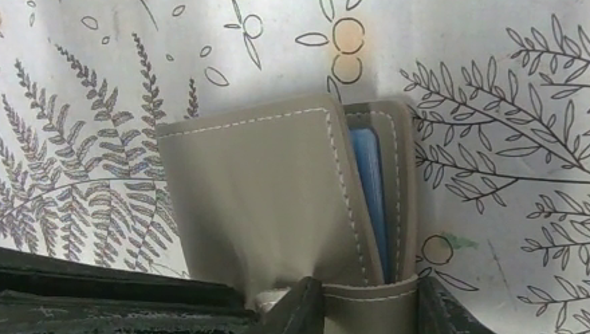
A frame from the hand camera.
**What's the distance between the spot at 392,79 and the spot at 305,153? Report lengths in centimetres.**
2.9 cm.

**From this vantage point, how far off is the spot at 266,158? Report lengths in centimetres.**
14.8 cm.

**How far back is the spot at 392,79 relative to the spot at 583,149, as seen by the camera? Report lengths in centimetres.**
2.6 cm.

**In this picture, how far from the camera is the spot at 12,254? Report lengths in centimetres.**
15.3 cm.

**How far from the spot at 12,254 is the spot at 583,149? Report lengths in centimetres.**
13.8 cm.

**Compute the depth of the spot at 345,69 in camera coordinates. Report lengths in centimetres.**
15.2 cm.

